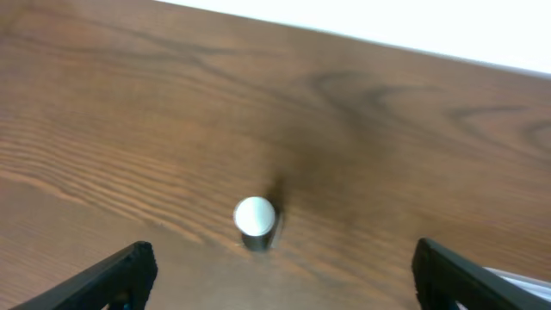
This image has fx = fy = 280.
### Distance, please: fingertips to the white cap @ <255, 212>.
0.130 m.

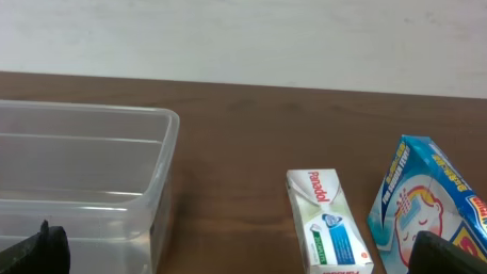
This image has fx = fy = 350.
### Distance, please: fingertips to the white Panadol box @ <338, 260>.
0.203 m.

